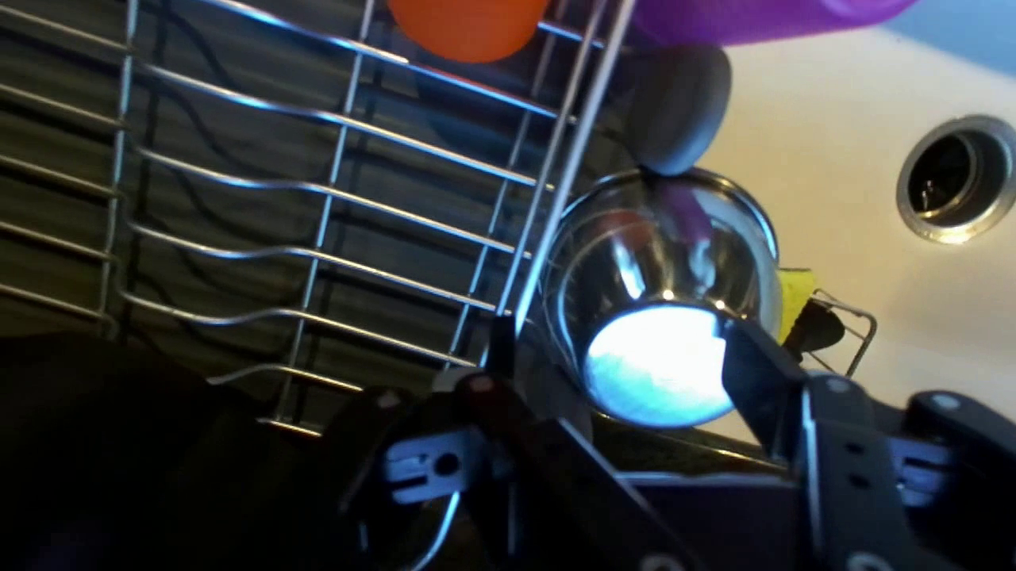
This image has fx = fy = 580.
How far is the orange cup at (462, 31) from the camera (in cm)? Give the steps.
Physical size ~ 4.6 cm
Edge pixels: (403, 31), (534, 31)
Size in the image = 534 - 403 = 131 px
Depth = focal length * physical size / size in the image = 580 * 4.6 / 131 = 20.4 cm
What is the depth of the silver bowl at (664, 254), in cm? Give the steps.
Physical size ~ 8.0 cm
Edge pixels: (542, 301), (781, 295)
Size in the image = sqrt((781 - 542)**2 + (301 - 295)**2) = 239 px
Depth = focal length * physical size / size in the image = 580 * 8.0 / 239 = 19.4 cm
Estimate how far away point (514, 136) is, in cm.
26.7
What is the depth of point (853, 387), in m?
0.12
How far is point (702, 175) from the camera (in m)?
0.19
